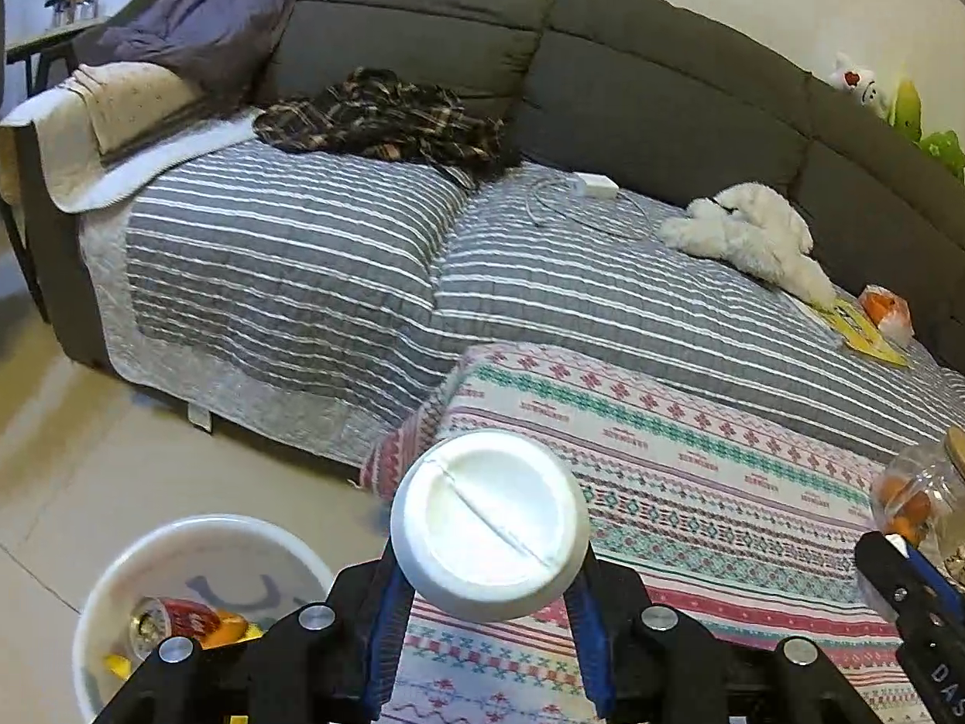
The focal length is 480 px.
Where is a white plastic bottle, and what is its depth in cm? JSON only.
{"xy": [490, 523], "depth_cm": 9.7}
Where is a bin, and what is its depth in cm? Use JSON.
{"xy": [105, 619], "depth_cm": 20.4}
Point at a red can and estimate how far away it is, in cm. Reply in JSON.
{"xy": [183, 619], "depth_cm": 23.2}
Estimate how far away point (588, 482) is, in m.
0.338
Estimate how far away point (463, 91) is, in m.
0.721
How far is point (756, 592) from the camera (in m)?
0.295
